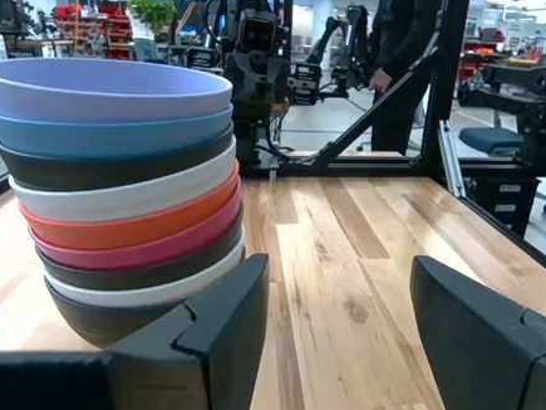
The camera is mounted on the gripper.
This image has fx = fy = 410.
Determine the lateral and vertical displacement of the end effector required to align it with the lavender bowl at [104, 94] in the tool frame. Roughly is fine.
12 cm left; 4 cm up
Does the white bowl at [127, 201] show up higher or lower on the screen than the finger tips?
higher
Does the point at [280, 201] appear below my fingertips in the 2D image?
no
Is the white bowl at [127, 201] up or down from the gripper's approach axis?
down
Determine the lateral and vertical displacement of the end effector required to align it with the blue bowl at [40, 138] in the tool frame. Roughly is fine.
15 cm left; 2 cm up
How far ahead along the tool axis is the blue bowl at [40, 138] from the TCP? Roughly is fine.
11 cm
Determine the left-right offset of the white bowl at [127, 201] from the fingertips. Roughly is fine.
11 cm left
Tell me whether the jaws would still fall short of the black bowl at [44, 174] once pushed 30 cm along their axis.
no
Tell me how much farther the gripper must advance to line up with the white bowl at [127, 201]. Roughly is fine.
12 cm
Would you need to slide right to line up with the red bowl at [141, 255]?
no
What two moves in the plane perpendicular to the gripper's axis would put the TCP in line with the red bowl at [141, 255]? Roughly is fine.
11 cm left; 6 cm down
